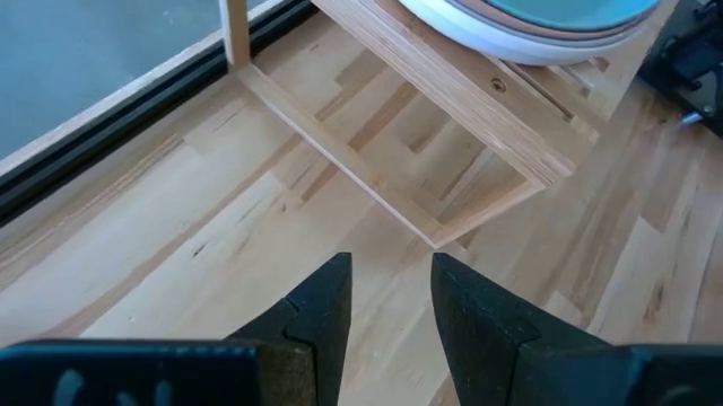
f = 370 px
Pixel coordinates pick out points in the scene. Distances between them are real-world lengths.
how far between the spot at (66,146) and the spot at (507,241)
Around 377 mm
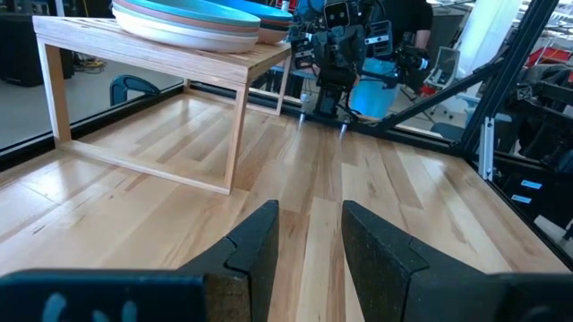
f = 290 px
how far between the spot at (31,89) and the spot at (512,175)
Around 3605 mm
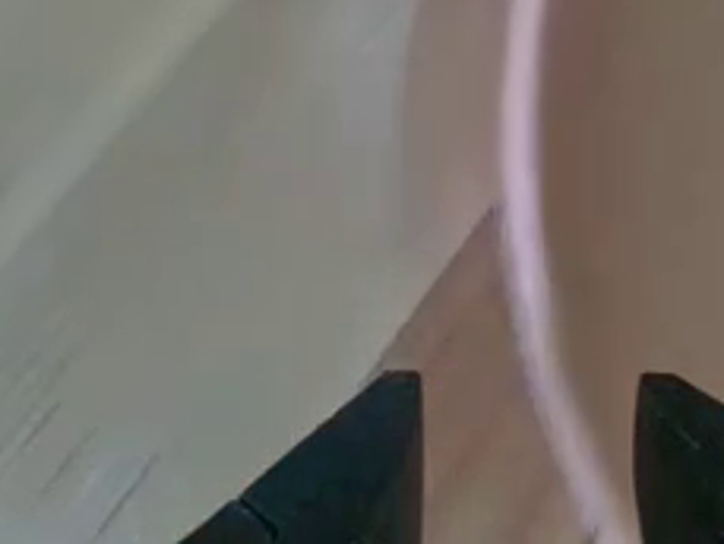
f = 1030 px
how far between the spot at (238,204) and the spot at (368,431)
Around 49 mm
